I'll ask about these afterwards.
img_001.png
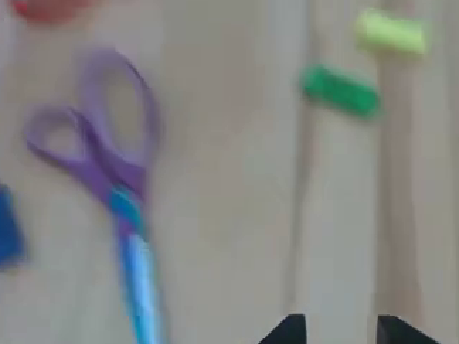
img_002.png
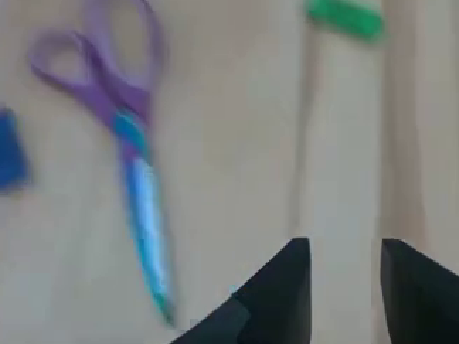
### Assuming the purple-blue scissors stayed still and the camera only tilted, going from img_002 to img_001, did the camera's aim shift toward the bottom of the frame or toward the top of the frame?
toward the top of the frame

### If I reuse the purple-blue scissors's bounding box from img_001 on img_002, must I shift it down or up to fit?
up

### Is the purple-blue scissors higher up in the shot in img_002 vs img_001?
yes

